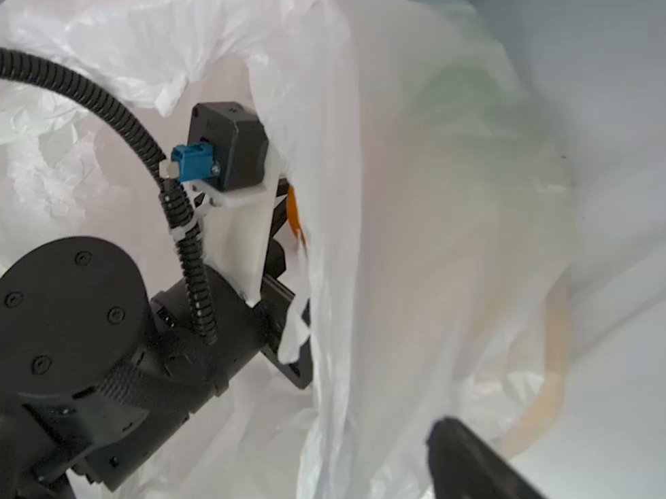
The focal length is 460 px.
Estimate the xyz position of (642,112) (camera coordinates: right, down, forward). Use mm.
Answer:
(153, -69, 277)

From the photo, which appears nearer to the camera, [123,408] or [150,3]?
[150,3]

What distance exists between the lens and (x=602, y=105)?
0.284 m

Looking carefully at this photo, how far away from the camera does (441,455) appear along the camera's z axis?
4.14 inches

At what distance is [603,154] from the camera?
285 mm

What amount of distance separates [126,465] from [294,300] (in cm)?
10.3

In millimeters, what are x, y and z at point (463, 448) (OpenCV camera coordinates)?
(21, 33, 97)

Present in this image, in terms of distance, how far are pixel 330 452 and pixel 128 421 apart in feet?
0.265

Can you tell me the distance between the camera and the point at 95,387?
0.140m

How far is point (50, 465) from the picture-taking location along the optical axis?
0.160 metres

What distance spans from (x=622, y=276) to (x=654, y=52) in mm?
109

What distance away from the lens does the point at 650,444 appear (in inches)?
11.23

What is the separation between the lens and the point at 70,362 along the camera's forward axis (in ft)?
0.457

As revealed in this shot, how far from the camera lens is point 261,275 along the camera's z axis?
229 mm

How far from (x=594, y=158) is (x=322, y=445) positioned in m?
0.223

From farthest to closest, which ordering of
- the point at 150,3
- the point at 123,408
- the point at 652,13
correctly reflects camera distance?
the point at 652,13
the point at 123,408
the point at 150,3

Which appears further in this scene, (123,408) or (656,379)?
(656,379)

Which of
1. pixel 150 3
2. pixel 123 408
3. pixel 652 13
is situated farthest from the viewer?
pixel 652 13

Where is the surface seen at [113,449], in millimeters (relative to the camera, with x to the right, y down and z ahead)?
(-95, 81, 191)

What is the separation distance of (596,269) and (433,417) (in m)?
0.145

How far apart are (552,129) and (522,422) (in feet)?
0.499

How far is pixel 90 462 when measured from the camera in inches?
7.39

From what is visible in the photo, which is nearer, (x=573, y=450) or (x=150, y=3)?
(x=150, y=3)
